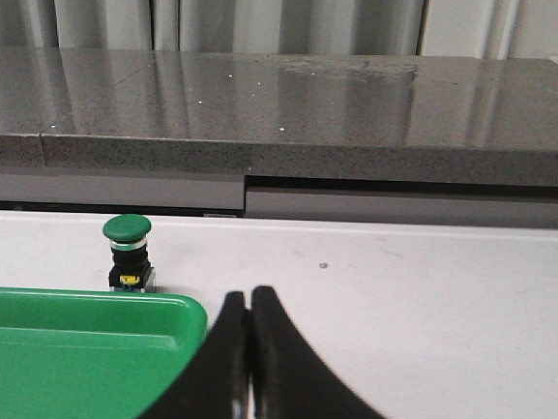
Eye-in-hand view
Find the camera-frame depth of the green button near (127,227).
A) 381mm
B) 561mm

A

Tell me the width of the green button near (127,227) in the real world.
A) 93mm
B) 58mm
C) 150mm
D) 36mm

D

